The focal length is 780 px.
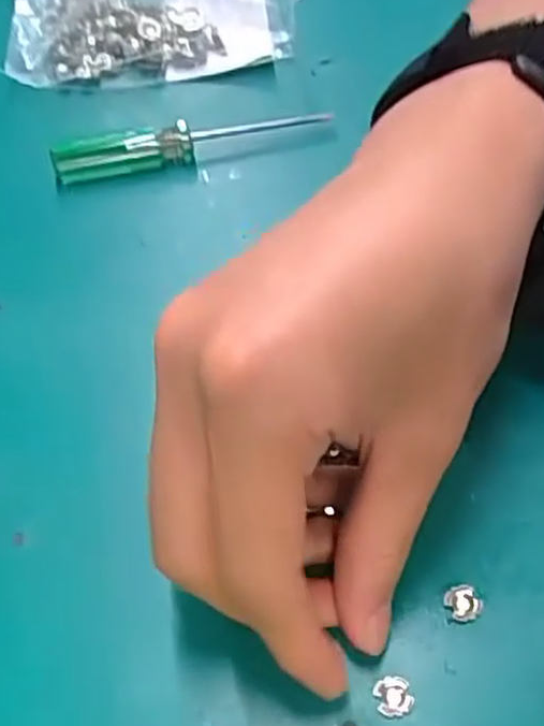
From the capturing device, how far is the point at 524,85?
0.22 metres

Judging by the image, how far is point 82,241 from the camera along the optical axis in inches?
12.96

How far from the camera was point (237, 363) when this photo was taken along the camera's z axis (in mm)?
164

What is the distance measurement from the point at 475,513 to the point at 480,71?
5.08 inches

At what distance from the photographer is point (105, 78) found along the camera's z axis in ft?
1.25

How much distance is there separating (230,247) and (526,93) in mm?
136

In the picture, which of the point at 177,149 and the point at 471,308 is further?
the point at 177,149

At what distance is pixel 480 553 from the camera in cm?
23.2

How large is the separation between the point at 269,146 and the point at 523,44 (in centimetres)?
15.0

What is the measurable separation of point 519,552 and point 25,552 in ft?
0.50

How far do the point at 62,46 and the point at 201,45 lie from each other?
62 mm

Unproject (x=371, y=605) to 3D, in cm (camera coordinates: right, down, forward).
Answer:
(2.7, 6.6, 20.4)

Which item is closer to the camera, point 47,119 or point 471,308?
point 471,308

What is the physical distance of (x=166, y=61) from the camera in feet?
1.26

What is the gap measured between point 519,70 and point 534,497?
0.13 m

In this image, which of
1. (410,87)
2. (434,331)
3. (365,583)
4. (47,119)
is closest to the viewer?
(434,331)

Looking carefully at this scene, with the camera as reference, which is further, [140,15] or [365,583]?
[140,15]

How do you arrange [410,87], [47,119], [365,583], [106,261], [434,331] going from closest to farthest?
1. [434,331]
2. [365,583]
3. [410,87]
4. [106,261]
5. [47,119]

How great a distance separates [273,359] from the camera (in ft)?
0.54

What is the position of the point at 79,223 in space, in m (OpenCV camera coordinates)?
(-0.076, -0.054, 0.334)

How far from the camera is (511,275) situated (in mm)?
201

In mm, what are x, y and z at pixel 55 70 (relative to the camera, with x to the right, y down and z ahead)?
(-95, -128, 380)

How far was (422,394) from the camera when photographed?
7.37 inches
